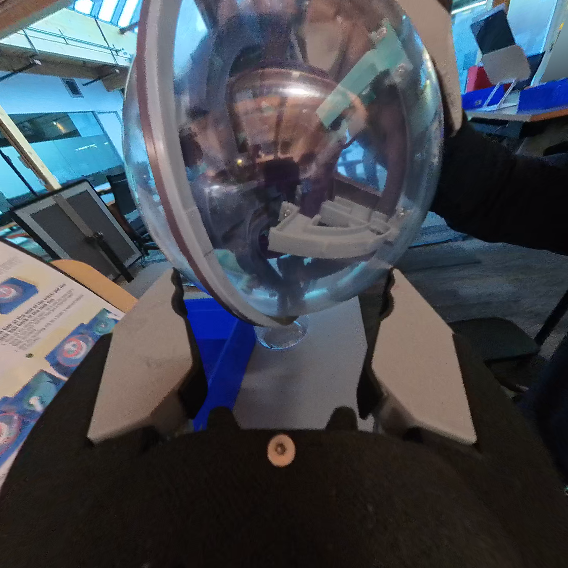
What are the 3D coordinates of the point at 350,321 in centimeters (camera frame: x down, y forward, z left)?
(7.4, 46.9, -13.1)

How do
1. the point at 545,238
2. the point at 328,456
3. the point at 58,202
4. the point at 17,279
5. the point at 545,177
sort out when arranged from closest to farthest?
the point at 328,456 → the point at 545,177 → the point at 545,238 → the point at 17,279 → the point at 58,202

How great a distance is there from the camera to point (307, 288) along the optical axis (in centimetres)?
10.8

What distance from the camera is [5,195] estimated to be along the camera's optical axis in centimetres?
475.4

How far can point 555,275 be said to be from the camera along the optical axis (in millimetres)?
1381

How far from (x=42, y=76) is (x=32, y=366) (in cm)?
771.2

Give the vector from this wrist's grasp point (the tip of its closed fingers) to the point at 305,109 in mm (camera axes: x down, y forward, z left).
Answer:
(-48, -66, -8)

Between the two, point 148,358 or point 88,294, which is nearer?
point 148,358

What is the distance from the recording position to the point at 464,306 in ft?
4.48

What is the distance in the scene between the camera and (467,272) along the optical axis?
5.166ft

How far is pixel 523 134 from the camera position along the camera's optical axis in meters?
1.50

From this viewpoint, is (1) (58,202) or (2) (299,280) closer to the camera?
(2) (299,280)

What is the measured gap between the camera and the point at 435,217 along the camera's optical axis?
2.27 m

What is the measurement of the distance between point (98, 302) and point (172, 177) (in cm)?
50.4

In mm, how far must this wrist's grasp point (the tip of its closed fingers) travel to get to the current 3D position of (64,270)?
496

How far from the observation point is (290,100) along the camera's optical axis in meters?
0.09

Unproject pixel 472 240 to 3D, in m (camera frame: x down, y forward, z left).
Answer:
(-0.333, 1.844, -1.455)

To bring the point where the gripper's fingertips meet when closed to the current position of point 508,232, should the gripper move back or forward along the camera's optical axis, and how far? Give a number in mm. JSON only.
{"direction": "forward", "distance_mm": 158}

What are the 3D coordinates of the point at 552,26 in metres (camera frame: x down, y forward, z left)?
(-3.633, 3.362, -3.787)

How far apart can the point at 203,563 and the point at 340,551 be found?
22 millimetres

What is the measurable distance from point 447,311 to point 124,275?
1.61 metres

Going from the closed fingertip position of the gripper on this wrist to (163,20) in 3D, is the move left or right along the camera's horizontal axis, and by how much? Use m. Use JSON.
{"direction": "left", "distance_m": 0.034}

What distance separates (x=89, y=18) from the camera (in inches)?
193.48

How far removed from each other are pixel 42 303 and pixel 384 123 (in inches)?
21.27

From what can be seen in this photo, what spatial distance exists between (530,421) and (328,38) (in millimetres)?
454

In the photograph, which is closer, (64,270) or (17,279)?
(17,279)

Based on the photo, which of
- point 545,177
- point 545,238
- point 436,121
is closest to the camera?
point 436,121
